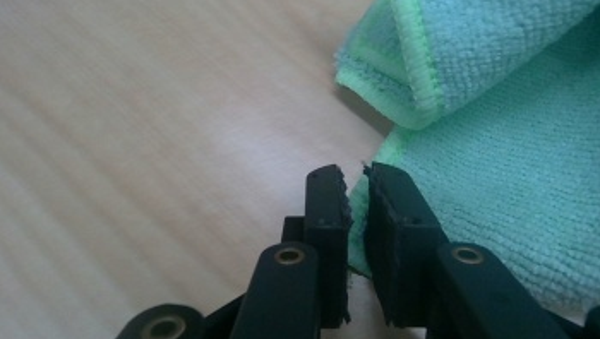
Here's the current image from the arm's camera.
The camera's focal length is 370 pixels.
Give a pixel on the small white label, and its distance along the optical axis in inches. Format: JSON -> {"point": null, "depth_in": null}
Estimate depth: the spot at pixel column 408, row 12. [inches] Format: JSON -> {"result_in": 3.4}
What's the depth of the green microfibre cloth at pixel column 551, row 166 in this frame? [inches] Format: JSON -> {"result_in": 3.6}
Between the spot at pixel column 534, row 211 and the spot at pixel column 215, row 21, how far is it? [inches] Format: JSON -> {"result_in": 5.6}
